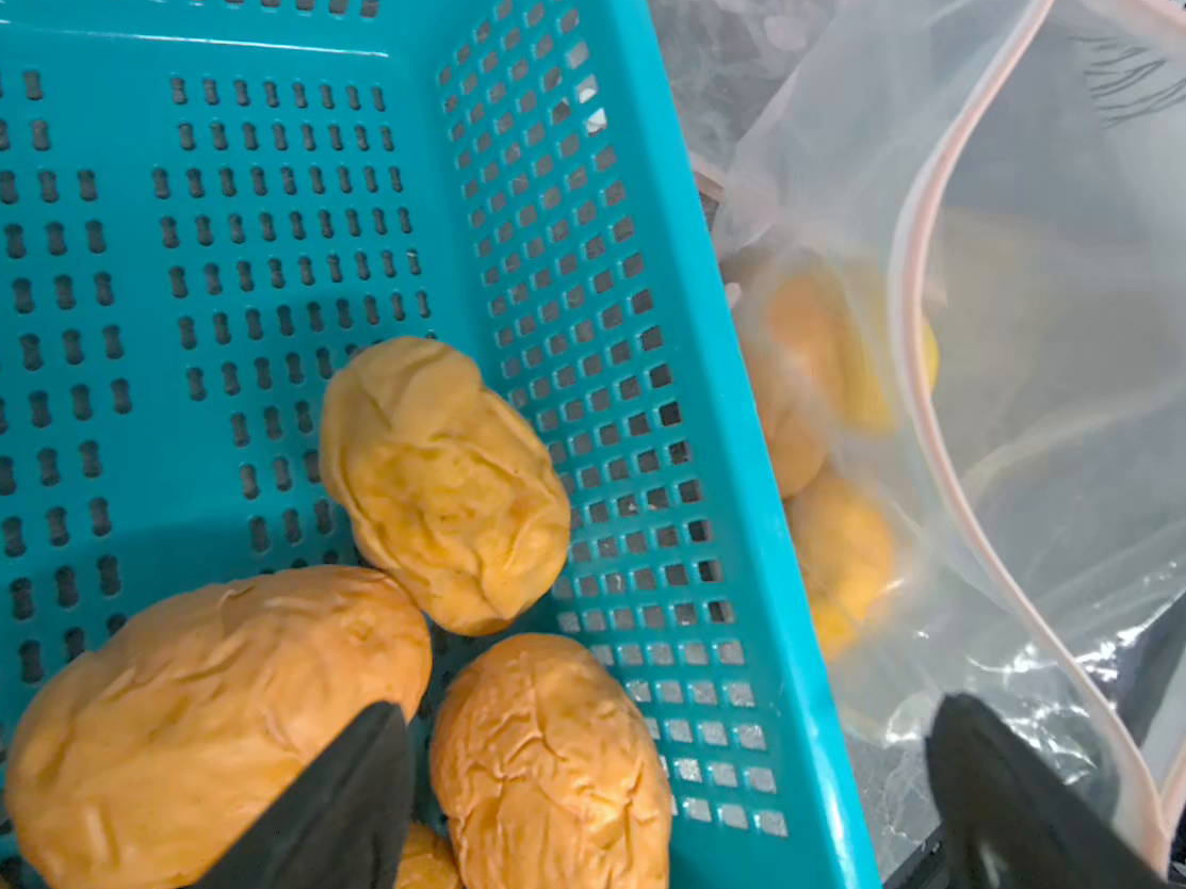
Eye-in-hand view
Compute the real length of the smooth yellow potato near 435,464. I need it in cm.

approx. 8.6 centimetres

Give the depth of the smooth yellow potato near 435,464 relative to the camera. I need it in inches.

approx. 7.7 inches

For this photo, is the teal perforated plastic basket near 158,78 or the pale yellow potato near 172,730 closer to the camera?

the pale yellow potato

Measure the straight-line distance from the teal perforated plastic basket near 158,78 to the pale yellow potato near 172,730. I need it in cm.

approx. 18.2 centimetres

